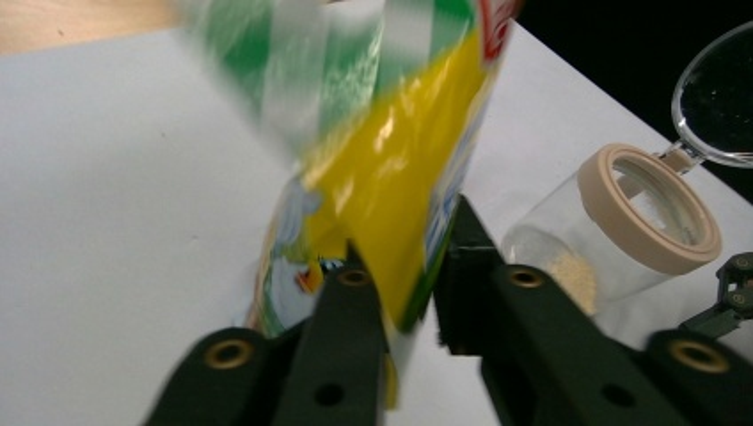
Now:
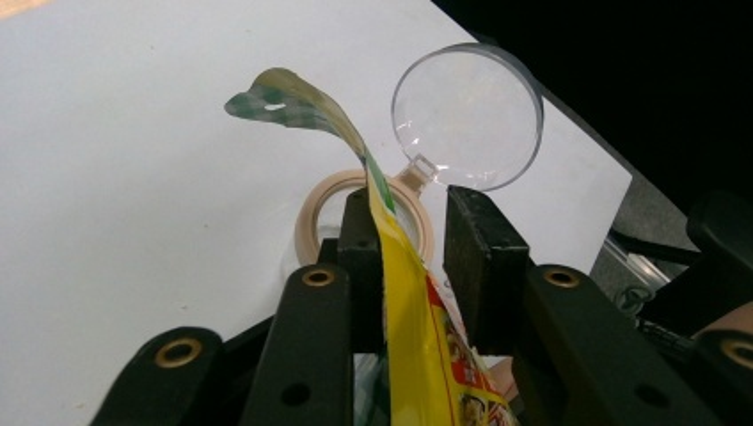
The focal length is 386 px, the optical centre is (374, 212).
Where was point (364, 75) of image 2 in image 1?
[531, 108]
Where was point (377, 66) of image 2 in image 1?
[539, 103]
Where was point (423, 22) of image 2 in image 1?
[566, 76]
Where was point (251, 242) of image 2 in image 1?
hidden
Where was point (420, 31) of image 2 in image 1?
[565, 82]
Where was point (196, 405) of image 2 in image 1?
on the gripper
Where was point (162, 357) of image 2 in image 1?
on the gripper
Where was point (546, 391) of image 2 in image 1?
on the gripper
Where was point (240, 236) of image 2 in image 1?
hidden
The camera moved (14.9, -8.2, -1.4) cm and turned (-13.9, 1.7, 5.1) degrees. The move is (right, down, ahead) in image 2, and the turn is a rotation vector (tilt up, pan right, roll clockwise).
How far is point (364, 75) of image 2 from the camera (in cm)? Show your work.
Match in image 1: (531, 108)
Lens distortion: small
Without the rotation = (531, 108) rotated by (13.9, -1.7, -5.1) degrees = (519, -15)
Shift in x = 519 − 364 = 155 px
Pixels from centre = 519 − 374 = 145 px
Depth = (focal length × move right − pixels from centre × move ahead) / shift = (386 × 14.9 − 145 × (-1.4)) / 155 = (5751.4 − (-203)) / 155 = 5954.4 / 155 = 38.4 cm
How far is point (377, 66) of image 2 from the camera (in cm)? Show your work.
Match in image 1: (539, 103)
Lens distortion: small
Without the rotation = (539, 103) rotated by (13.9, -1.7, -5.1) degrees = (527, -22)
Shift in x = 527 − 377 = 150 px
Pixels from centre = 527 − 374 = 153 px
Depth = (focal length × move right − pixels from centre × move ahead) / shift = (386 × 14.9 − 153 × (-1.4)) / 150 = (5751.4 − (-214.2)) / 150 = 5965.6 / 150 = 39.8 cm
